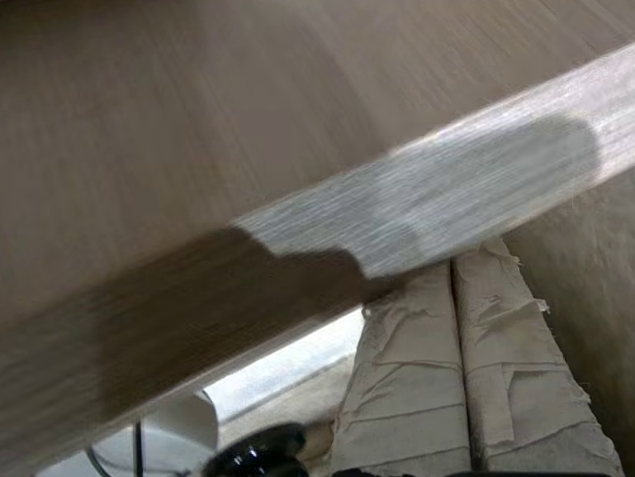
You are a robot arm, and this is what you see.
Depth reading at the spot at pixel (424, 26)? No need to be exact. -> 11 centimeters
Taking depth into account, what's the distance between the spot at pixel (256, 35) and the spot at pixel (466, 2)? No need to be exact. -> 5 centimeters
So how far away from us is the spot at pixel (256, 35) in this picture? No need to be exact. -> 12 centimeters
The spot at pixel (466, 2) is how far from the camera? No need to be exact. -> 11 centimeters
Depth to the spot at pixel (344, 26), please. No need to be exact. -> 11 centimeters
